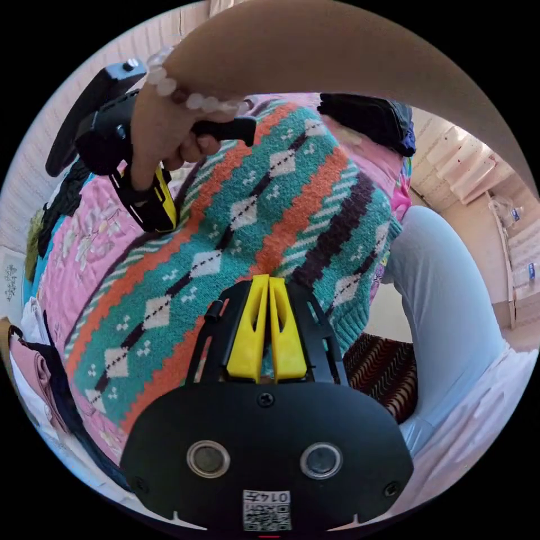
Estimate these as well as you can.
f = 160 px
The real-world distance between point (364, 163) and point (284, 157) is approximately 21 cm.
The estimated distance from point (293, 262) to point (168, 272) is 15 cm.
The straight-line distance between point (292, 269) and point (272, 139) is 17 cm.
Seen from the camera, point (284, 157) lies at a depth of 16 cm.
Looking through the camera, point (292, 269) is about 18 cm away.
In this image, the depth of point (208, 265) is roughly 17 cm.
Comparing point (272, 139) and point (364, 163), the smaller distance from the camera belongs to point (272, 139).
From where the picture was taken, point (168, 272) is about 16 cm away.
